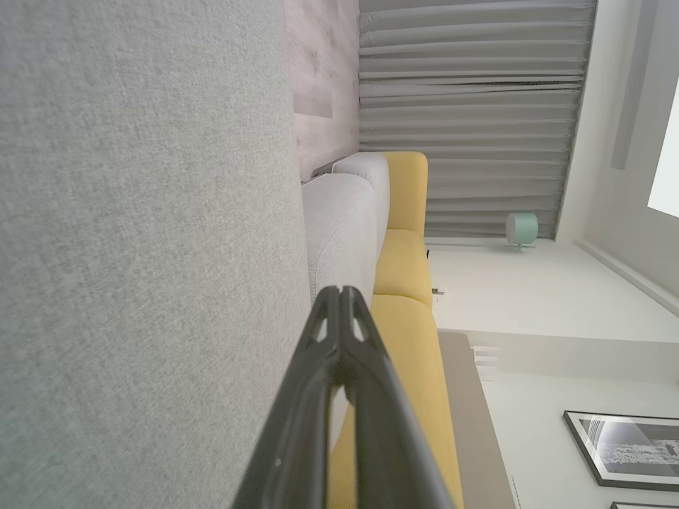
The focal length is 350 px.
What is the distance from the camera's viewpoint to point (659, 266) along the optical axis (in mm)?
2405

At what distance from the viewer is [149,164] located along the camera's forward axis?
149 millimetres

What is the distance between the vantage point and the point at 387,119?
3.460m

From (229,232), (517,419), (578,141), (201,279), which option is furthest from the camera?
(578,141)

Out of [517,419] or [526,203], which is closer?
[517,419]

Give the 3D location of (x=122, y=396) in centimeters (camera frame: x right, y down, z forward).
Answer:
(-8.8, 5.8, 13.5)

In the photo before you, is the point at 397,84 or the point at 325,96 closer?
the point at 325,96

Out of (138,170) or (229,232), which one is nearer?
(138,170)

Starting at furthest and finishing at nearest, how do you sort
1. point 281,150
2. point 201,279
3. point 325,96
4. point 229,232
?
point 325,96
point 281,150
point 229,232
point 201,279

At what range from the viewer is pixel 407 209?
111.14 inches

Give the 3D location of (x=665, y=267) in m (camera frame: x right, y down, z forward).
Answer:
(2.298, 0.090, 2.356)

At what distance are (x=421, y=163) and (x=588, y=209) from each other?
1.890 metres

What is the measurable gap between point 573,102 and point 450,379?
2.984m

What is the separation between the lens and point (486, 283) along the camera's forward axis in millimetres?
2597

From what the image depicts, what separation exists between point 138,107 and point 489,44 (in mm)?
3760

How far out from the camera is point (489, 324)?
6.697 ft

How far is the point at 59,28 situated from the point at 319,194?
0.953 m

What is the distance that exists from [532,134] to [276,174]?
3686 mm

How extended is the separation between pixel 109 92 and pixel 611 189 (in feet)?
12.607

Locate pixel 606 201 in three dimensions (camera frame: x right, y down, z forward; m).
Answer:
(2.410, -0.478, 3.079)

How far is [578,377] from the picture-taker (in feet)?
6.420

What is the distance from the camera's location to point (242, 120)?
23.3 centimetres

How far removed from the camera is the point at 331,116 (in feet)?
7.182
